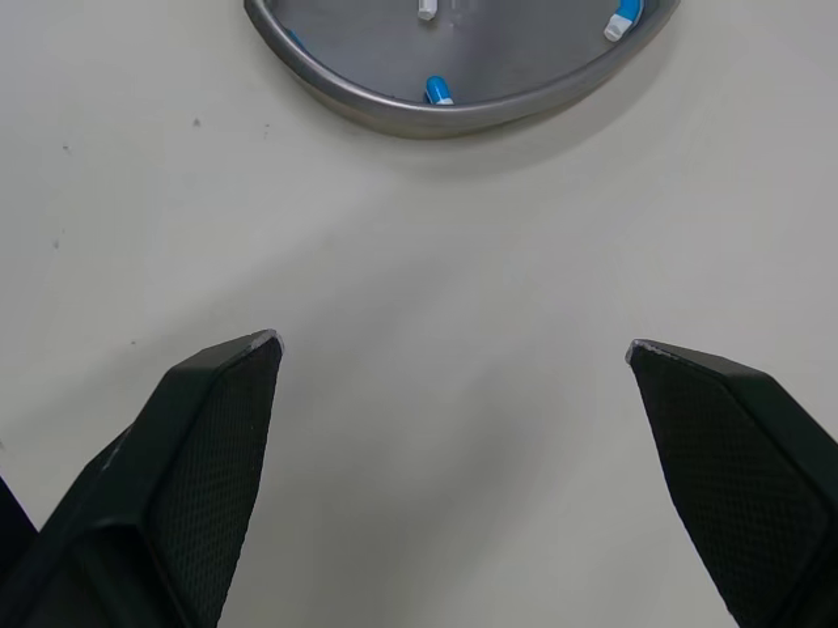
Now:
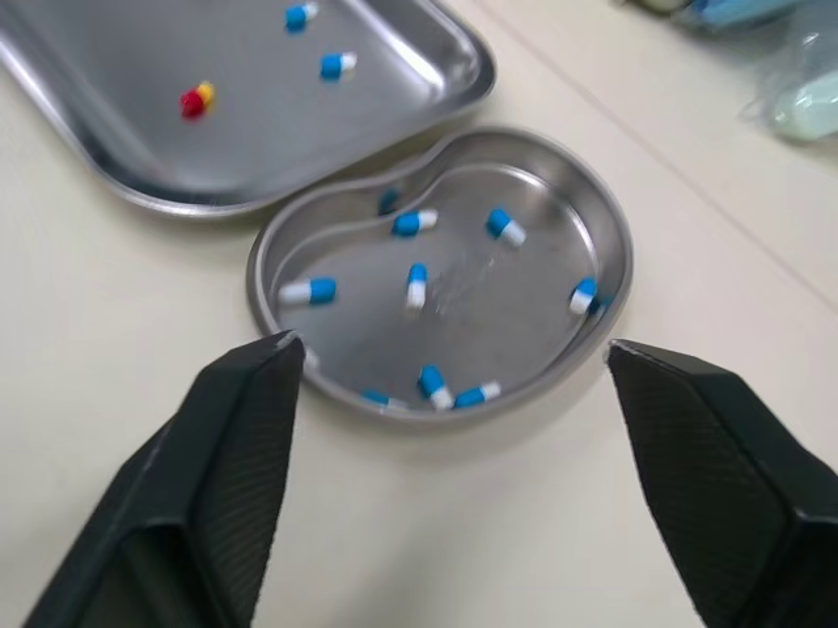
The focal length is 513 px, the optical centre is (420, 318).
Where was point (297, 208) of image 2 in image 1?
out of view
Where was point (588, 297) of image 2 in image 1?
[627, 22]
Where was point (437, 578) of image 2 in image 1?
[426, 276]
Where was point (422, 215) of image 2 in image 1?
out of view
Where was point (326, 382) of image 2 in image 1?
[317, 66]
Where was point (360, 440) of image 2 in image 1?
[357, 145]
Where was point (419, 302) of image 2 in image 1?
[431, 12]
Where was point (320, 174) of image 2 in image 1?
out of view
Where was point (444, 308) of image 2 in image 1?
[459, 22]
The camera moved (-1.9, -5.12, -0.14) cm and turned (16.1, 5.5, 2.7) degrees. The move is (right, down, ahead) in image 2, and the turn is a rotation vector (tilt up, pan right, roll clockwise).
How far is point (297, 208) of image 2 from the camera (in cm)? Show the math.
In image 1: out of view, so can't triangulate
Depth ≈ 19.9 cm
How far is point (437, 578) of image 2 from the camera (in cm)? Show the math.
In image 1: (426, 276)
Lens distortion: small
Without the rotation = (426, 276) rotated by (-16.1, -5.5, -2.7) degrees = (377, 423)
Disparity in y = 423 − 578 = -155 px
Pixels from centre = 423 − 318 = 105 px
Depth = (focal length × move down − pixels from centre × move ahead) / disparity = (513 × (-5.12) − 105 × (-0.14)) / (-155) = (-2626.56 − (-14.7)) / (-155) = -2611.86 / (-155) = 16.9 cm
